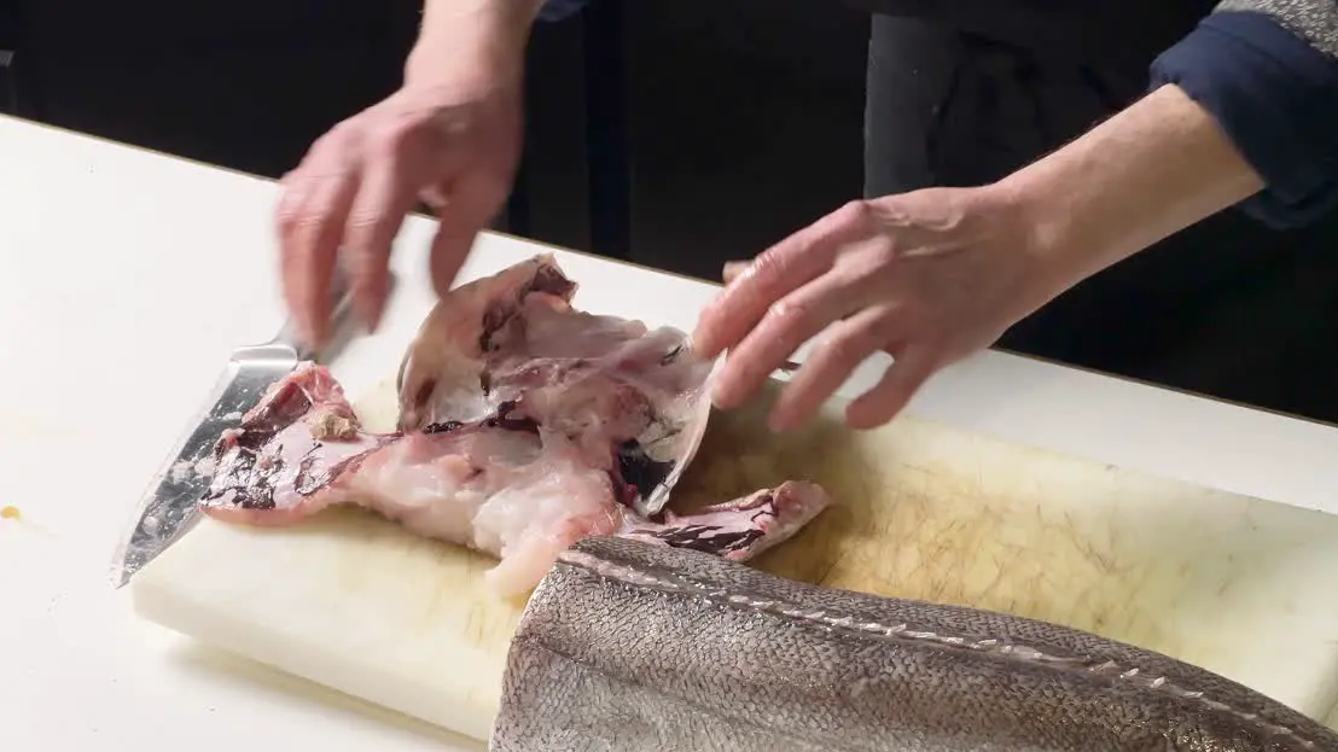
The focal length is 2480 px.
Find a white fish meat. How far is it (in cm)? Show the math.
Position in the image: (507, 436)
Edge pixels: (225, 436), (822, 493)
Size in the image = √((822 − 225)² + (493 − 436)²) = 600 px
Real size ≈ 30.6 cm
Distance = focal length × real size / size in the image = 2480 × 30.6 / 600 = 126.5 cm
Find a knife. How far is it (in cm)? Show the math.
Position in the image: (208, 430)
Edge pixels: (109, 578), (341, 263)
Size in the image = √((341 − 109)² + (578 − 263)²) = 391 px
Real size ≈ 20.7 cm
Distance = focal length × real size / size in the image = 2480 × 20.7 / 391 = 131.3 cm
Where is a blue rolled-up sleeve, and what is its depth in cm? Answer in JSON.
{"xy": [1280, 114], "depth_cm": 123.1}
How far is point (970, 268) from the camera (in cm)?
120.3
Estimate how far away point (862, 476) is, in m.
1.275
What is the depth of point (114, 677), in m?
1.205
